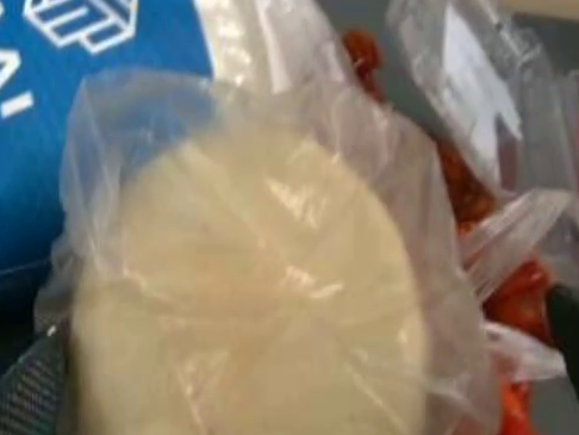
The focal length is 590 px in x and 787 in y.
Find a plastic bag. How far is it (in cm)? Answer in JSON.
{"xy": [260, 285], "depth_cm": 11.4}
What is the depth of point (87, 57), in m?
0.14
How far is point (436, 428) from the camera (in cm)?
11.8
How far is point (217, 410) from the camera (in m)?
0.11
